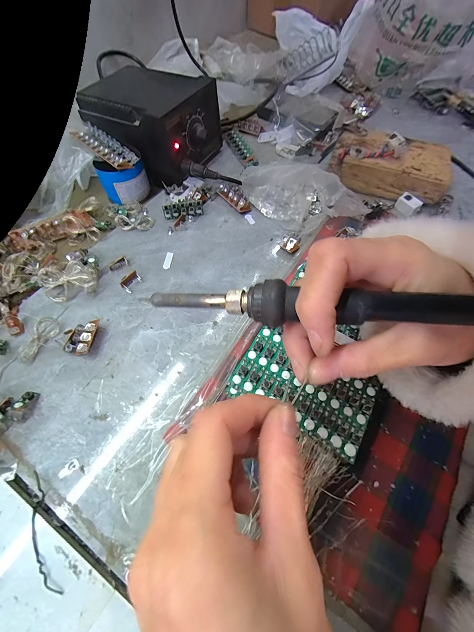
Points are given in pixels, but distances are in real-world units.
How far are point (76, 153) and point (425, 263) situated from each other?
14.94 inches

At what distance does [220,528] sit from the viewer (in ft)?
0.245

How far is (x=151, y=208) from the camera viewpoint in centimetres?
32.9

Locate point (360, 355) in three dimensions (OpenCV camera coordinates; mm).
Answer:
(57, 18, 121)

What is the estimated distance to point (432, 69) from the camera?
0.434 metres

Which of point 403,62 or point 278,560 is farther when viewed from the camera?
point 403,62

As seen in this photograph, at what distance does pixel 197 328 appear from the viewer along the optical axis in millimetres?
257

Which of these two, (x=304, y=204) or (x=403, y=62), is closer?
(x=304, y=204)

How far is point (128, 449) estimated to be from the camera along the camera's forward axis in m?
0.207

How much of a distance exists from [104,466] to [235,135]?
1.440 feet

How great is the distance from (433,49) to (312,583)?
2.097ft

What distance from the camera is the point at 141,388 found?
229mm

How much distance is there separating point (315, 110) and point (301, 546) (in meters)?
0.533

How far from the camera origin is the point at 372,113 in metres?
0.455

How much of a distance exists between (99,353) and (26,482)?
104 millimetres

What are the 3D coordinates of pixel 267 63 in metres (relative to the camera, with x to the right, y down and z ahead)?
(0.055, -0.451, 0.470)

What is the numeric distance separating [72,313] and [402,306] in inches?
10.84

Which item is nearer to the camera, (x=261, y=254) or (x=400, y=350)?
(x=400, y=350)

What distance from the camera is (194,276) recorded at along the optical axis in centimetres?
28.5

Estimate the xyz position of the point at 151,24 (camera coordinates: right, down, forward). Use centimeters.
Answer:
(-14.4, -49.3, 44.5)

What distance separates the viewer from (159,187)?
14.20 inches

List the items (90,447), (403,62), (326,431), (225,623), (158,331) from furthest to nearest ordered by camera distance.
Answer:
1. (403,62)
2. (158,331)
3. (90,447)
4. (326,431)
5. (225,623)

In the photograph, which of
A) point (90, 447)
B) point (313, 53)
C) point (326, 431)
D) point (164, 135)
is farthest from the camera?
point (313, 53)
